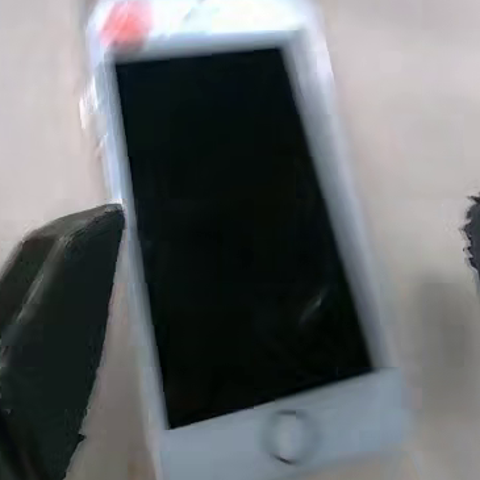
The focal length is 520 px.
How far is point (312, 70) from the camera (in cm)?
14.7
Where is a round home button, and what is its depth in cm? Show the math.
Location: (289, 434)
Edge pixels: (291, 410), (291, 463)
Apparent size = 463 − 410 = 53 px
True size ≈ 1.1 cm
Distance = focal length × true size / apparent size = 520 × 1.1 / 53 = 10.8 cm
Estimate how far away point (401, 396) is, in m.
0.12
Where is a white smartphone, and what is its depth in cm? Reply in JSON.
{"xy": [272, 384], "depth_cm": 11.8}
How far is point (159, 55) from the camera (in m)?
0.14
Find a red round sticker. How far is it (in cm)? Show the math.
Location: (126, 26)
Edge pixels: (104, 23), (150, 23)
Apparent size = 150 − 104 = 46 px
True size ≈ 1.2 cm
Distance = focal length × true size / apparent size = 520 × 1.2 / 46 = 13.6 cm
